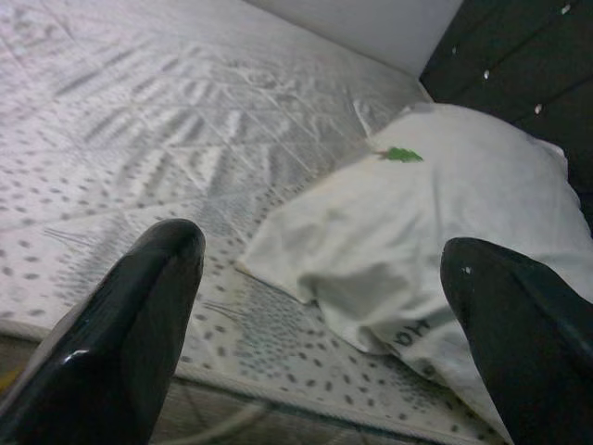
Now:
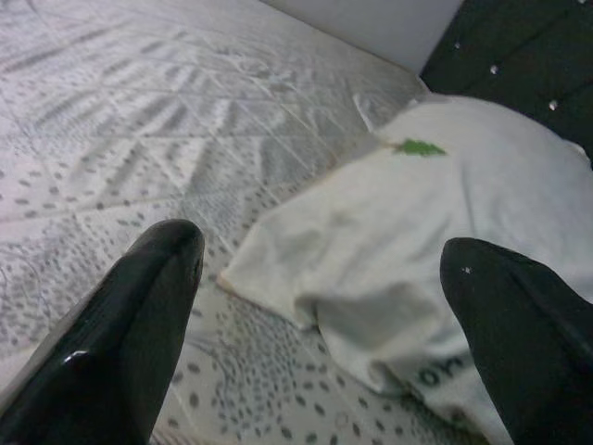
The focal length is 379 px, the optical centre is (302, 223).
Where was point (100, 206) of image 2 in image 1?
[141, 205]
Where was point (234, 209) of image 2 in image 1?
[248, 207]
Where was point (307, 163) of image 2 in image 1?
[309, 167]
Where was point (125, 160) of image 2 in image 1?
[157, 168]
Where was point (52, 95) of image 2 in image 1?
[94, 113]
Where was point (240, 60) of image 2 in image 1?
[249, 73]
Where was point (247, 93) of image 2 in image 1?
[256, 104]
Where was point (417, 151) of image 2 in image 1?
[399, 158]
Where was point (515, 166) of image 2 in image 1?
[480, 169]
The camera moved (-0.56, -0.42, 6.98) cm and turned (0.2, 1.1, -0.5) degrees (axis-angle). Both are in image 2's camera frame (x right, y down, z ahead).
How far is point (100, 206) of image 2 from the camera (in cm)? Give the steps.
Match in image 1: (141, 205)
Lens distortion: small
Without the rotation = (141, 205) rotated by (-0.2, -1.1, 0.5) degrees = (133, 205)
Shift in x = 133 - 100 = 33 px
Pixels from centre = 133 - 302 = -169 px
Depth = (focal length * move right - pixels from centre * move ahead) / shift = (379 * (-0.56) - (-169) * 6.98) / 33 = (-212.24 - (-1179.62)) / 33 = 967.38 / 33 = 29.3 cm
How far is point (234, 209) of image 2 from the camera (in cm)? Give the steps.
Match in image 1: (248, 207)
Lens distortion: small
Without the rotation = (248, 207) rotated by (-0.2, -1.1, 0.5) degrees = (241, 208)
Shift in x = 241 - 234 = 7 px, too small to triangulate
Depth by eye ~ 37.0 cm
